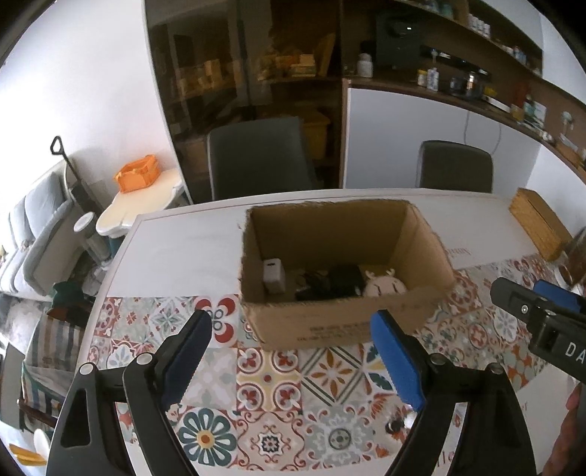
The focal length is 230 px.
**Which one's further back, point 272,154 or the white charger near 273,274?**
point 272,154

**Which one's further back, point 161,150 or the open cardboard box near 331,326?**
point 161,150

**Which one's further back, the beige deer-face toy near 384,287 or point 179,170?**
point 179,170

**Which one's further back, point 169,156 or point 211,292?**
point 169,156

